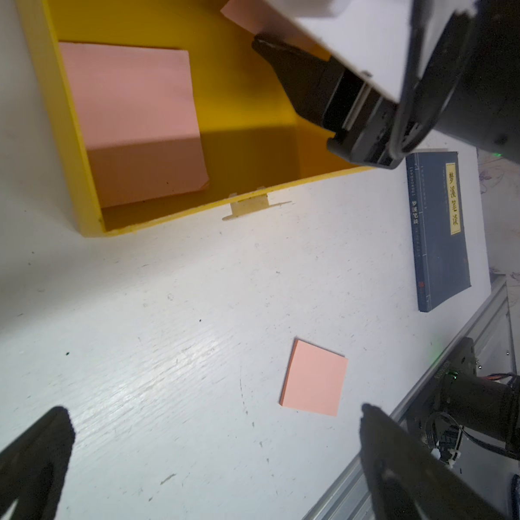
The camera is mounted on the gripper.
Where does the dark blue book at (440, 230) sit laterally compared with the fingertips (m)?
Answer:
To be in line with the dark blue book at (440, 230), the fingertips should slide 0.288 meters right.
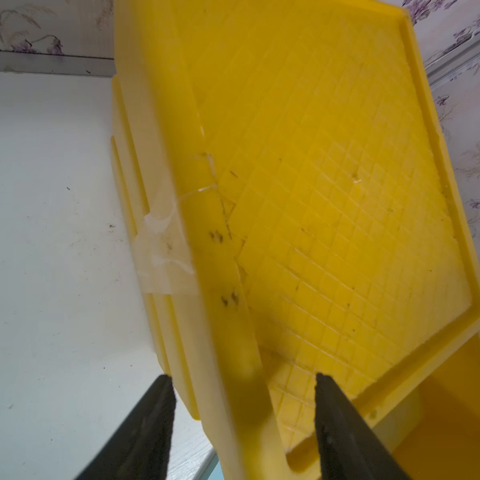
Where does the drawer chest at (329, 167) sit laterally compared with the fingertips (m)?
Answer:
To be in line with the drawer chest at (329, 167), the fingertips should slide 0.038 meters right.
